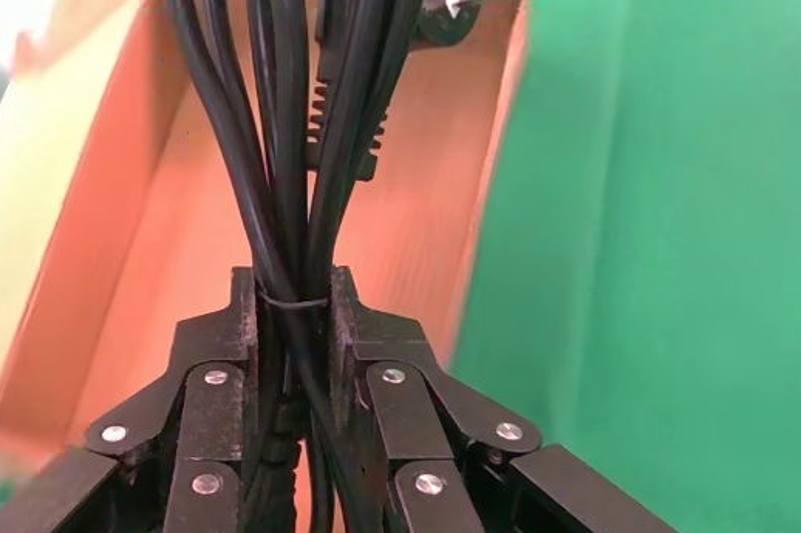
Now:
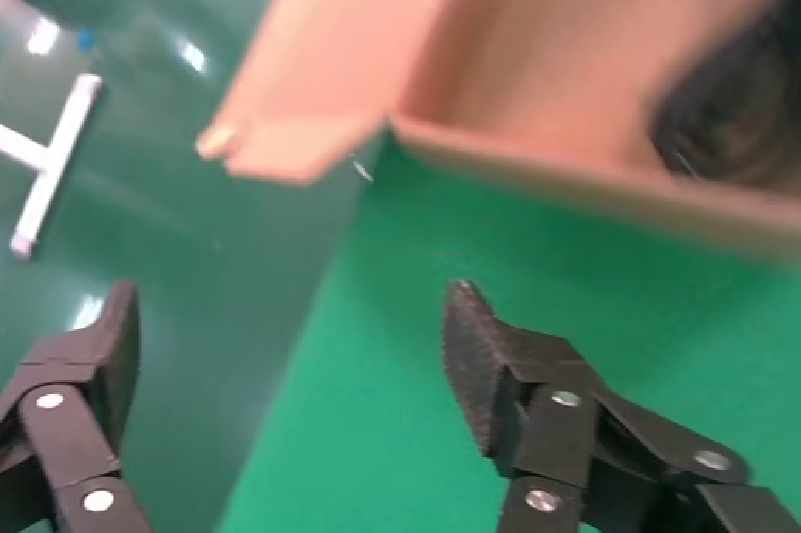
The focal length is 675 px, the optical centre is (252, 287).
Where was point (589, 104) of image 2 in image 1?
hidden
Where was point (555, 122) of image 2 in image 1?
hidden
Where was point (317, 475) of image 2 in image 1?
out of view
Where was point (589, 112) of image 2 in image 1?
hidden
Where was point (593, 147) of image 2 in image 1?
hidden
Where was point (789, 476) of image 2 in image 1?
out of view
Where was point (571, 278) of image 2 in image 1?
out of view
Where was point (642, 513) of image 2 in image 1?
on the gripper
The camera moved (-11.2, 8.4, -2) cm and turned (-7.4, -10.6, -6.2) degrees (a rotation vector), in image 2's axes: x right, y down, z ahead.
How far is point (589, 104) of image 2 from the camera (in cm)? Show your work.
Match in image 1: hidden, so can't triangulate
Depth by eye ≈ 33.4 cm
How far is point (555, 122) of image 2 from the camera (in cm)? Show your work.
Match in image 1: hidden, so can't triangulate
Depth by eye ≈ 34.2 cm
